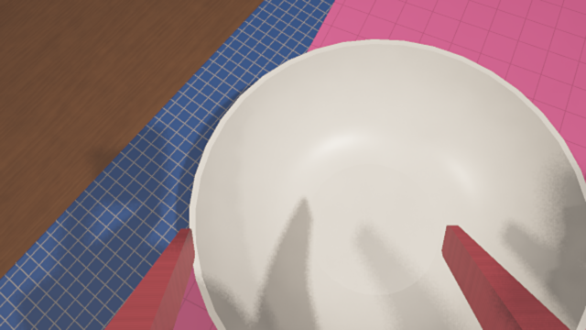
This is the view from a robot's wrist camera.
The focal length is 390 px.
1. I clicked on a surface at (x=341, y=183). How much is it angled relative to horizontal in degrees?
0 deg
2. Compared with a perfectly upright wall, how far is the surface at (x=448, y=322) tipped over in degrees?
57 deg
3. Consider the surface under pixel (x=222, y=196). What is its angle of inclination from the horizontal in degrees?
60 deg
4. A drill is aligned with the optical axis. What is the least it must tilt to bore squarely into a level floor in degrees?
20 deg
